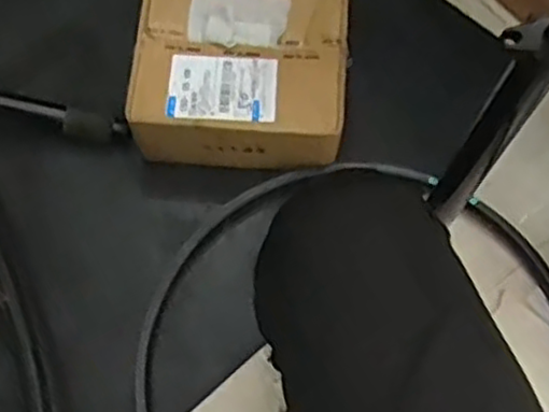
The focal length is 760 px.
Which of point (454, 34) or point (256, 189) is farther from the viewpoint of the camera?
point (454, 34)

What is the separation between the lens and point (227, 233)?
3.374 ft

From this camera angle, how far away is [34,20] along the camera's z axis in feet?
4.16

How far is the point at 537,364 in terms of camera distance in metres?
0.99

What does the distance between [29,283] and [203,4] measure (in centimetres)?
43.9

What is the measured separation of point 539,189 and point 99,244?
614mm

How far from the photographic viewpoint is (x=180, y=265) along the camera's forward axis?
101.4 cm

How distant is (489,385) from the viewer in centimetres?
46.7

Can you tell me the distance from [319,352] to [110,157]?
0.63 meters

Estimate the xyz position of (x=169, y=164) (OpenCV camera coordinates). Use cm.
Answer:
(-14.8, -5.9, 105.9)

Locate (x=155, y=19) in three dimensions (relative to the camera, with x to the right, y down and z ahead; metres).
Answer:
(-0.165, -0.257, 1.040)

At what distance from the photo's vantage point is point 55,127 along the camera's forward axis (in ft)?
3.43

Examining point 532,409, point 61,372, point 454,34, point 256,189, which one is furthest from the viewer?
point 454,34

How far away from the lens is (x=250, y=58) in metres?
1.01

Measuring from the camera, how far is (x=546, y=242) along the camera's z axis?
103.7 centimetres

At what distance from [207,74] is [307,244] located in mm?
534

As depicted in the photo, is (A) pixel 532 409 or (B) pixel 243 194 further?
(B) pixel 243 194

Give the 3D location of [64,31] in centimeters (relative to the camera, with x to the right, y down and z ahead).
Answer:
(-35.8, -29.6, 127.0)

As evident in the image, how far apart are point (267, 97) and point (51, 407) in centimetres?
47.8

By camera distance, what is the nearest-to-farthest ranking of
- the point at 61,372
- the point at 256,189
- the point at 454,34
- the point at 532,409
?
1. the point at 532,409
2. the point at 61,372
3. the point at 256,189
4. the point at 454,34

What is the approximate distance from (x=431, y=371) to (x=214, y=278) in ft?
1.83

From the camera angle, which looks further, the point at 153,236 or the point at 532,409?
the point at 153,236

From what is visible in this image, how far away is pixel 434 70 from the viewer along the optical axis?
125.2cm
